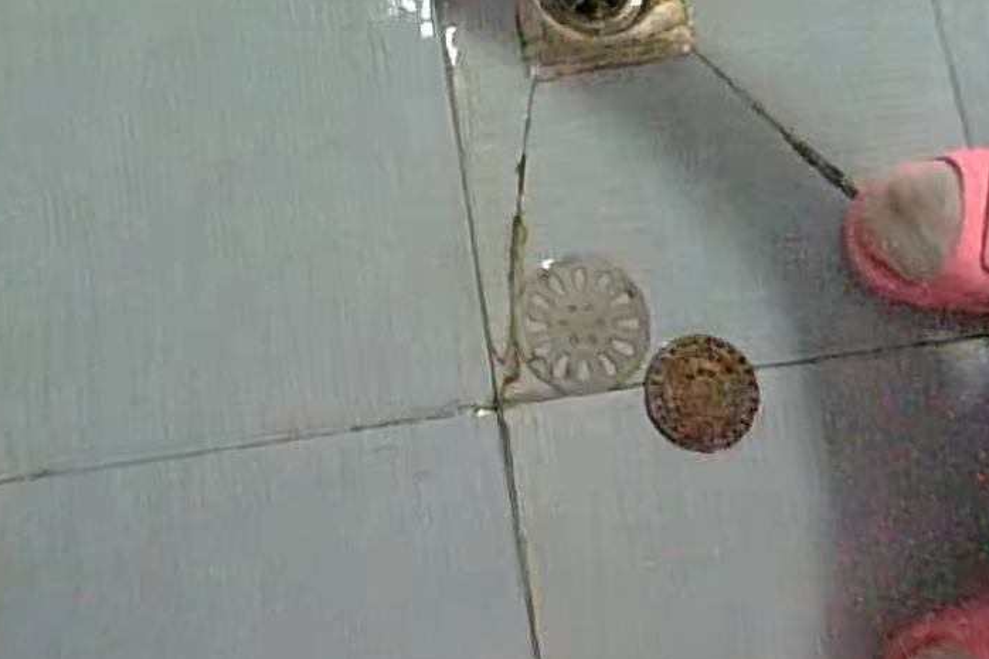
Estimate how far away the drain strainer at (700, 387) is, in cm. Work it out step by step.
Edge pixels: (700, 333), (700, 454)
Real size ~ 6.8 cm
Size in the image = 454 - 333 = 121 px
Focal length ~ 950 px
Distance = focal length * real size / size in the image = 950 * 6.8 / 121 = 53.4 cm
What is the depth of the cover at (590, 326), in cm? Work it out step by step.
Edge pixels: (513, 324), (651, 324)
Real size ~ 8.0 cm
Size in the image = 651 - 513 = 138 px
Distance = focal length * real size / size in the image = 950 * 8.0 / 138 = 55.1 cm
